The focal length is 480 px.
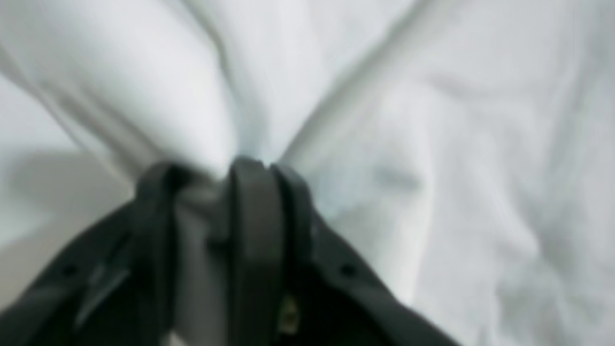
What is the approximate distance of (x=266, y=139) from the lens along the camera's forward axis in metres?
0.117

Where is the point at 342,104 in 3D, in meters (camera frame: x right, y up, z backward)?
(0.008, 0.016, -0.122)

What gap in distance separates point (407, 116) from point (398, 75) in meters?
0.010

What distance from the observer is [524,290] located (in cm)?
14.0

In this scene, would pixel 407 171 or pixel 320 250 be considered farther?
pixel 407 171

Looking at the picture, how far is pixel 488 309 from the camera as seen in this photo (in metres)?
0.136

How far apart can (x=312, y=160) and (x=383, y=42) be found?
34 millimetres

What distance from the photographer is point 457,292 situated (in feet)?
0.435

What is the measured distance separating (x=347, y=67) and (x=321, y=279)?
0.062 m

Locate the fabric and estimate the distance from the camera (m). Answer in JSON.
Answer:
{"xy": [437, 121], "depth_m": 0.131}

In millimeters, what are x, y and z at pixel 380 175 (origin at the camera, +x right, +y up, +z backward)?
(17, -1, -122)

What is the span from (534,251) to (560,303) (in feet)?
0.054

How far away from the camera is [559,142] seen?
0.479 feet

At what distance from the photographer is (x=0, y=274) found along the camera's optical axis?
0.314 ft

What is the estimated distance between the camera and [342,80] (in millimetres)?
124

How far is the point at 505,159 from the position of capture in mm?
139

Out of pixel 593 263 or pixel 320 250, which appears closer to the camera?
pixel 320 250
